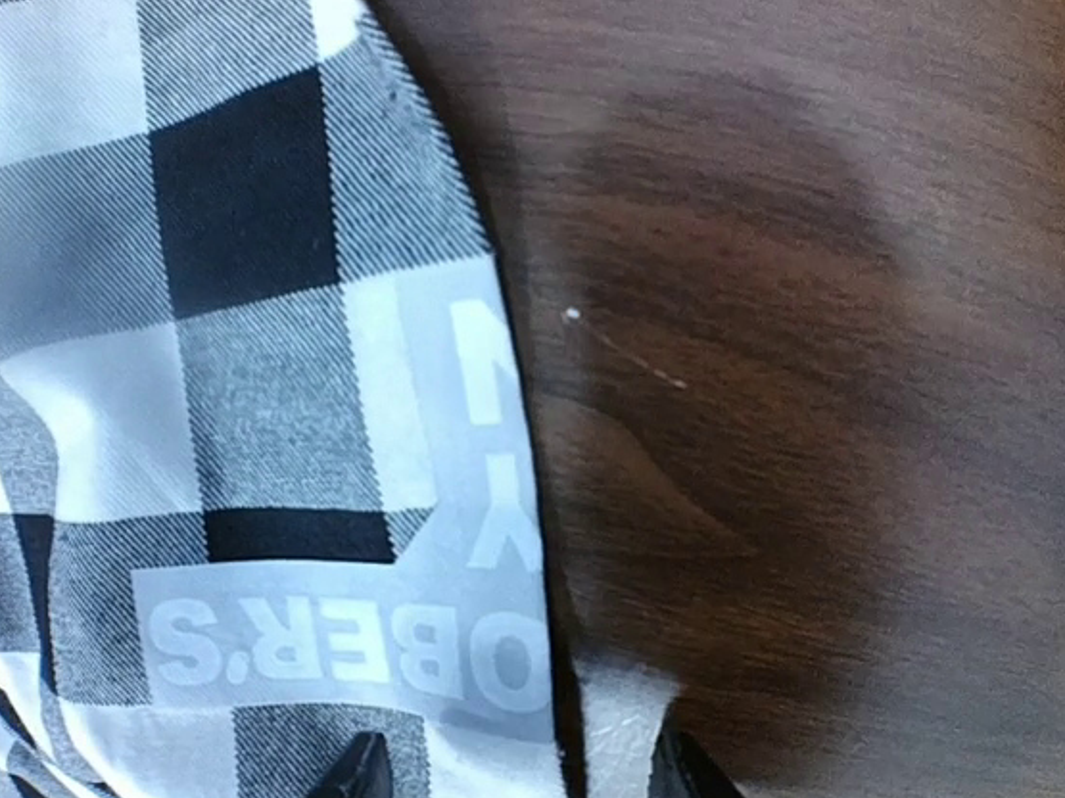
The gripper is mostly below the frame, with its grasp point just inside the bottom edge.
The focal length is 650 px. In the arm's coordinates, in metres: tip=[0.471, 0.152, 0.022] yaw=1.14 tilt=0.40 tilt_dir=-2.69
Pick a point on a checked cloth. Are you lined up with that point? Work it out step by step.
Checked cloth: pixel (177, 348)
Spot straight below the gripper: (527, 756)
Offset right in the image ≈ -0.058 m
Offset up in the image ≈ 0.066 m
Image right, in the arm's axes = (cos(yaw), sin(yaw)) = (cos(1.14), sin(1.14)) = (0.418, 0.909)
Image up, in the arm's axes = (-sin(yaw), cos(yaw)) = (-0.909, 0.418)
Move = offset right × image right + offset up × image up = -0.058 × (0.418, 0.909) + 0.066 × (-0.909, 0.418) = (-0.084, -0.025) m
Goal = tip + move = (0.471, 0.152) + (-0.084, -0.025) = (0.387, 0.127) m
Distance to move = √((-0.084)² + (-0.025)²) = 0.088 m
Lined up (within 0.02 m)? 0.088 ≥ 0.02, so no
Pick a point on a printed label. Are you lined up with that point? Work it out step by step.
Printed label: pixel (369, 635)
Spot straight below the gripper: (527, 756)
Offset right in the image ≈ -0.026 m
Offset up in the image ≈ 0.019 m
Image right, in the arm's axes = (cos(yaw), sin(yaw)) = (cos(1.14), sin(1.14)) = (0.418, 0.909)
Image up, in the arm's axes = (-sin(yaw), cos(yaw)) = (-0.909, 0.418)
Move = offset right × image right + offset up × image up = -0.026 × (0.418, 0.909) + 0.019 × (-0.909, 0.418) = (-0.028, -0.016) m
Goal = tip + move = (0.471, 0.152) + (-0.028, -0.016) = (0.443, 0.136) m
Distance to move = √((-0.028)² + (-0.016)²) = 0.032 m
Lined up (within 0.02 m)? 0.032 ≥ 0.02, so no
